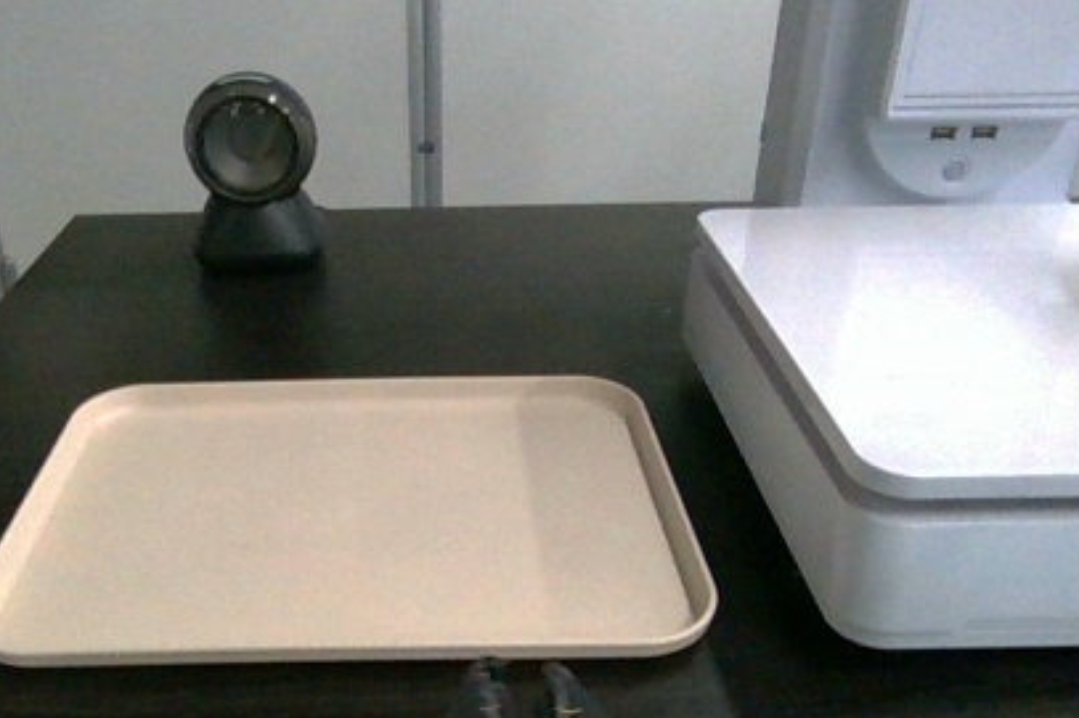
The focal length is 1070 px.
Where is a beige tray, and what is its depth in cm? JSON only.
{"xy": [284, 517], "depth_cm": 50.5}
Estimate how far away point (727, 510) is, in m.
0.496
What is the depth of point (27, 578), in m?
0.465
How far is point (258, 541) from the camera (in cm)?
48.9
